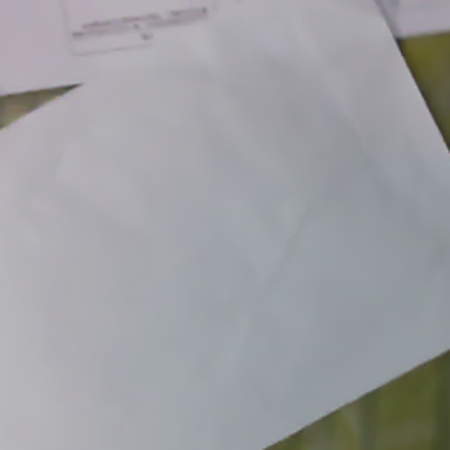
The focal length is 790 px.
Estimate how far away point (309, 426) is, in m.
0.42
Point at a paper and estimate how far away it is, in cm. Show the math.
Location: (198, 254)
Opposite edges: (84, 85), (276, 440)
Span in pixels = sqrt((276 - 84)^2 + (440 - 85)^2) = 404 px
Actual span ≈ 20.7 cm
Distance from the camera = focal length * actual span / span in pixels = 790 * 20.7 / 404 = 40.5 cm
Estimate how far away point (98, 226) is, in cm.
40.7
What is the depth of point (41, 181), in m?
0.40
